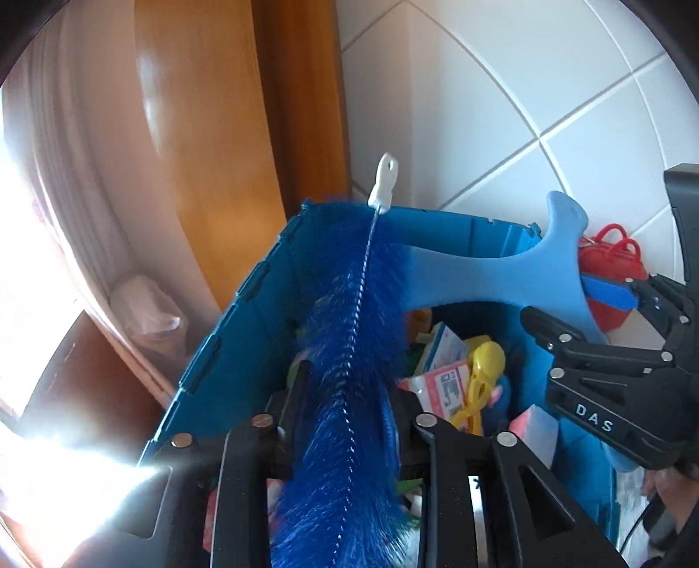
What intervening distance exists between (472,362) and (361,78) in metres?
0.56

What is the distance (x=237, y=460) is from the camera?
6.3 centimetres

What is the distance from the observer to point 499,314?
0.45 meters

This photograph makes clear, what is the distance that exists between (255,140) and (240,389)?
1.365ft

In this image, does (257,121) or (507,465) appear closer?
(507,465)

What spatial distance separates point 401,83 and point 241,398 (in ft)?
2.00

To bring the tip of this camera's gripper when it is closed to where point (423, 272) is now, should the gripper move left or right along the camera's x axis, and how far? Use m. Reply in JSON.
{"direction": "right", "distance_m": 0.051}

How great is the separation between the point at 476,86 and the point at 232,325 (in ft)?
2.01

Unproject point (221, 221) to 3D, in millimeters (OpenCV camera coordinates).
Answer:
(-283, -177, 554)

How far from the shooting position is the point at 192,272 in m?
0.95

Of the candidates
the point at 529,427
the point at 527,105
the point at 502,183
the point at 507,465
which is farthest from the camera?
the point at 502,183

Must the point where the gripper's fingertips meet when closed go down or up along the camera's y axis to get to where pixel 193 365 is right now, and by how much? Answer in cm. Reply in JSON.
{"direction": "down", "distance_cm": 2.6}

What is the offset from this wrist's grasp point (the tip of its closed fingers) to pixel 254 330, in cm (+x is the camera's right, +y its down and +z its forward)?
(-10.3, 0.2, 16.4)

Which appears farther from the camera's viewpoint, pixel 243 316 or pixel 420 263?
pixel 243 316

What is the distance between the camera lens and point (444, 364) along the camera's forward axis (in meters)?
0.37

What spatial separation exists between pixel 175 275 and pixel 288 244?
90.1 cm

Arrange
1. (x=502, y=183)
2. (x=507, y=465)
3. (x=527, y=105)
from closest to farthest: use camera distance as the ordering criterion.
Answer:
(x=507, y=465) → (x=527, y=105) → (x=502, y=183)

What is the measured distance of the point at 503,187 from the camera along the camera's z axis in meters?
0.52

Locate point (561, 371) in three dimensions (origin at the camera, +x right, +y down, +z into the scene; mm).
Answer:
(99, 33, 90)

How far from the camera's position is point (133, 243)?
0.92m

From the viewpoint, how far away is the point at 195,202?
20.75 inches

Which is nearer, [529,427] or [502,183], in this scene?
[529,427]

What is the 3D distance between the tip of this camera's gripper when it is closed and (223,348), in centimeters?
16.8

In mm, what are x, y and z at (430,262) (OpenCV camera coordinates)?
(57, -24, 170)

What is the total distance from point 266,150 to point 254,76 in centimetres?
14.9

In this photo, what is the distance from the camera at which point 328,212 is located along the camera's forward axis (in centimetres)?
45.7

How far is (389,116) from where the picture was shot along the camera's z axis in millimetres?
468
